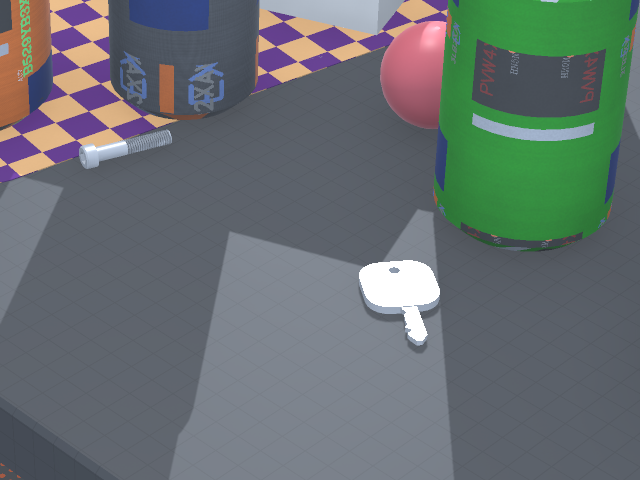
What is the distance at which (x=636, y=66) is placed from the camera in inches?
35.67

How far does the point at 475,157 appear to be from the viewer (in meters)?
0.77

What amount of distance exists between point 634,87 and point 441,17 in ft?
0.31

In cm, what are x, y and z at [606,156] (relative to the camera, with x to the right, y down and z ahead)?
(10.4, -3.0, 77.5)

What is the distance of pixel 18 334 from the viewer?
0.74 metres

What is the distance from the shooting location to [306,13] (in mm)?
927

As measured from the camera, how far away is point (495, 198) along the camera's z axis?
30.48 inches

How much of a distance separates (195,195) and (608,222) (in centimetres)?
15.7

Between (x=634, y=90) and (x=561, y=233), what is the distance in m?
0.13

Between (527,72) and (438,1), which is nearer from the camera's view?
(527,72)

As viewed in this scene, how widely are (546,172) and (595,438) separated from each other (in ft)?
0.35

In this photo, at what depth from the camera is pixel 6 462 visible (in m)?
0.72

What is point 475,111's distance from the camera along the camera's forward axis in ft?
2.50

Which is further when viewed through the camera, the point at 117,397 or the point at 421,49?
the point at 421,49

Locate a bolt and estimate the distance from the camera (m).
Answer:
[121,148], 0.828 m

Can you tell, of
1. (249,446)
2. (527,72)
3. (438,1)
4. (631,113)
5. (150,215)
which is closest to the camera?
(249,446)

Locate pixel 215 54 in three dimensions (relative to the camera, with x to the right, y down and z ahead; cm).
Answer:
(-4.1, -7.3, 83.7)

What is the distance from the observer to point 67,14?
925 millimetres
